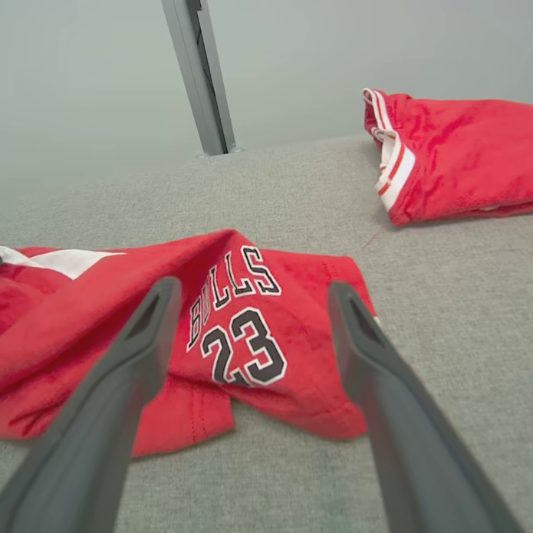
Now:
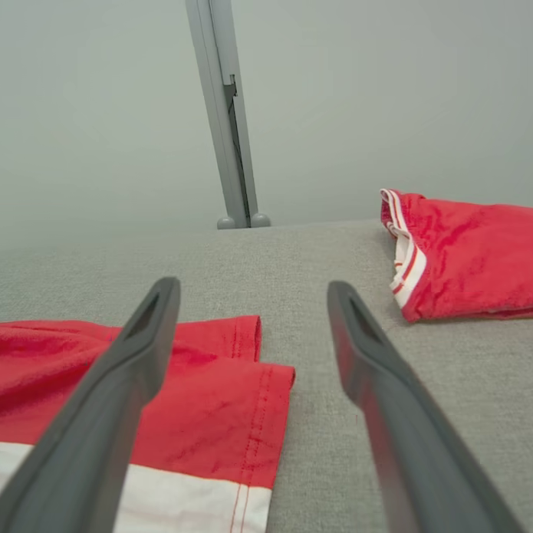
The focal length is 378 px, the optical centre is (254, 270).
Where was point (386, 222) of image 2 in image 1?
[371, 127]
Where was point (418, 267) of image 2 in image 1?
[405, 166]
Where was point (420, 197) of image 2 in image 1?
[407, 97]
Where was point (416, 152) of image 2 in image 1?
[402, 66]
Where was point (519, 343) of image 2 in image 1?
[519, 240]
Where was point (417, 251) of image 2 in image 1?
[404, 150]
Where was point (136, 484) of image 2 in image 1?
hidden
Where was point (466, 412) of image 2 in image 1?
[463, 312]
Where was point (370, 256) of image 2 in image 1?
[354, 167]
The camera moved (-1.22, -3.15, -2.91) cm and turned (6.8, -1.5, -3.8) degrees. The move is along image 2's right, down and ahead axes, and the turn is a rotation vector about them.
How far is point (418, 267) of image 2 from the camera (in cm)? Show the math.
Match in image 1: (405, 166)
Lens distortion: small
Without the rotation = (405, 166) rotated by (-6.8, 1.5, 3.8) degrees = (418, 222)
Disparity in y = 222 − 267 = -45 px
Pixels from centre = 222 − 270 = -48 px
Depth = (focal length × move down − pixels from centre × move ahead) ÷ disparity = (378 × (-3.15) − (-48) × (-2.91)) ÷ (-45) = (-1190.7 − 139.68) ÷ (-45) = -1330.38 ÷ (-45) = 29.6 cm
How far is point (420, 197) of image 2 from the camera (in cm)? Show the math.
Match in image 1: (407, 97)
Lens distortion: small
Without the rotation = (407, 97) rotated by (-6.8, 1.5, 3.8) degrees = (421, 157)
Disparity in y = 157 − 197 = -40 px
Pixels from centre = 157 − 270 = -113 px
Depth = (focal length × move down − pixels from centre × move ahead) ÷ disparity = (378 × (-3.15) − (-113) × (-2.91)) ÷ (-40) = (-1190.7 − 328.83) ÷ (-40) = -1519.53 ÷ (-40) = 38.0 cm
